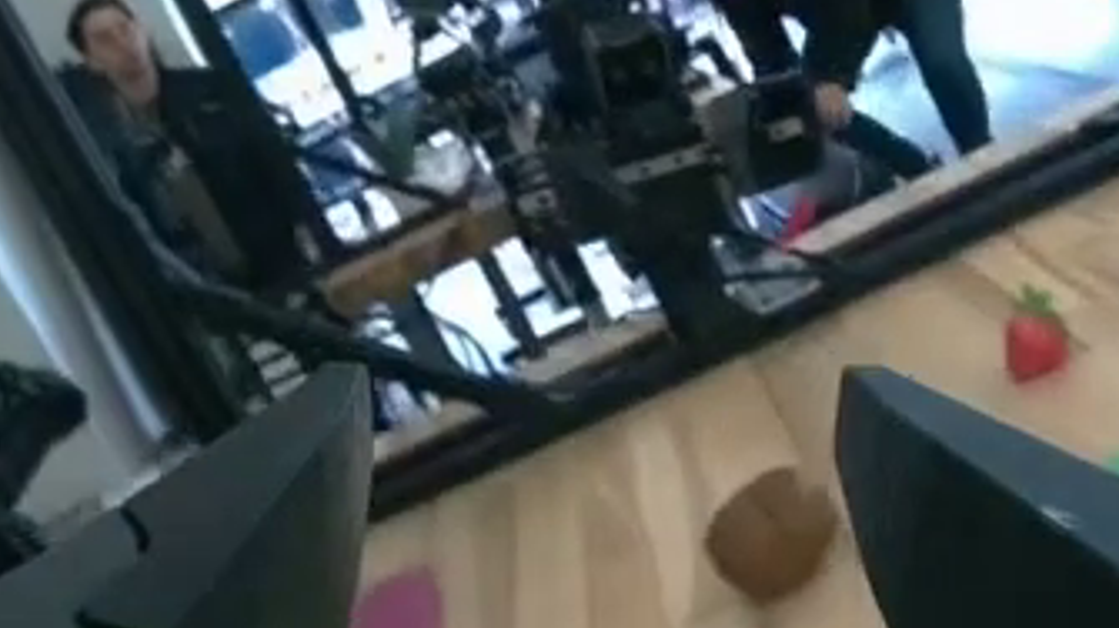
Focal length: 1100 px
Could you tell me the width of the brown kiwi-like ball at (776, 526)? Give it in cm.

My estimate is 6.4 centimeters.

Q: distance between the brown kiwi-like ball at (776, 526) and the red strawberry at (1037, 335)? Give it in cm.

Looks like 19.4 centimeters.

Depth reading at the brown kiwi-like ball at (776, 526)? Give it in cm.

About 52.2 centimeters.

